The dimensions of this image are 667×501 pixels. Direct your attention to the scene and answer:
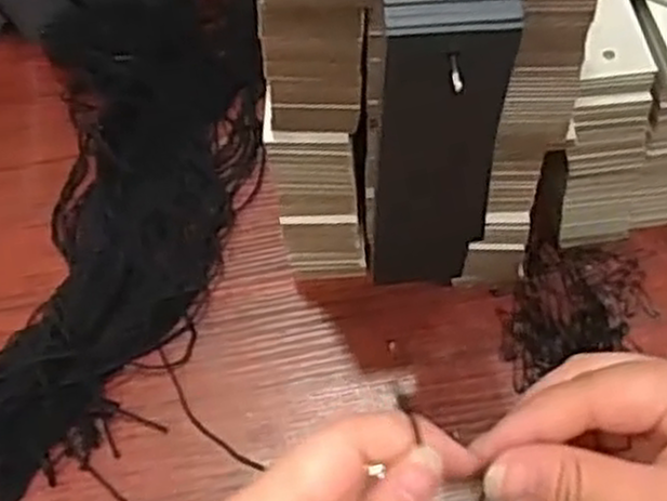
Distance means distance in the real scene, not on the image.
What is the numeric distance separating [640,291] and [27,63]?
1.144 ft

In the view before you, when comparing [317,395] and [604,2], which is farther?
[317,395]

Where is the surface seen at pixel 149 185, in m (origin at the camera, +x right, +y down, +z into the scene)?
(-0.087, -0.032, 0.416)

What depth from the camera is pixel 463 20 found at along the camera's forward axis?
190mm

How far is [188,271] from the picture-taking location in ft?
1.334

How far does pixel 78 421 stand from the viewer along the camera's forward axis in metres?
0.376

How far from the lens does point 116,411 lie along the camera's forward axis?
1.244ft

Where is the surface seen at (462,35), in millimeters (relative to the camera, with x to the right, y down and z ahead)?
(29, -49, 192)

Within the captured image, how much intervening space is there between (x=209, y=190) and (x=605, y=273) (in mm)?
192

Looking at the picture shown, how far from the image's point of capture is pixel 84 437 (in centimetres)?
37.5

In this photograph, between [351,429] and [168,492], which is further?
[168,492]

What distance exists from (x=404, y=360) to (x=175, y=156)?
0.149m

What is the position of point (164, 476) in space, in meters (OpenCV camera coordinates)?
(-0.067, 0.090, 0.366)

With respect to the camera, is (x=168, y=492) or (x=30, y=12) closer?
(x=168, y=492)

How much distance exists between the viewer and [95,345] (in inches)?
15.08

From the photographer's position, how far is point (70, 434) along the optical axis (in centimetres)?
37.4

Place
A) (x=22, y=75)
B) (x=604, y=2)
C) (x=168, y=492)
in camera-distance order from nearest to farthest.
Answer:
(x=604, y=2) → (x=168, y=492) → (x=22, y=75)

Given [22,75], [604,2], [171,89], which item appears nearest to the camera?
[604,2]

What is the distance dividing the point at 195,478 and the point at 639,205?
222 millimetres

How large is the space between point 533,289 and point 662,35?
0.127 m

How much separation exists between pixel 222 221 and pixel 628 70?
0.203 meters

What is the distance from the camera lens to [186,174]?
16.62 inches

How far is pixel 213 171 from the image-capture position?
42.6 cm
